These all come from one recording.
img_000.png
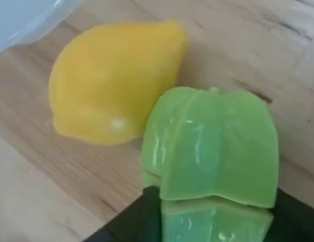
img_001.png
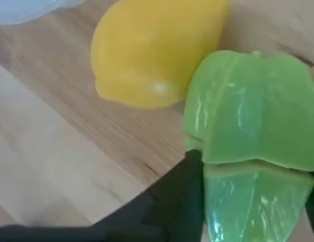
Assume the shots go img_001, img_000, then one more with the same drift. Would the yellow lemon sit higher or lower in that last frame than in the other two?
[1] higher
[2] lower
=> [2]
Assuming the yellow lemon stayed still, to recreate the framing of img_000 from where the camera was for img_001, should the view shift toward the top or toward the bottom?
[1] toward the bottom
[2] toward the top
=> [2]
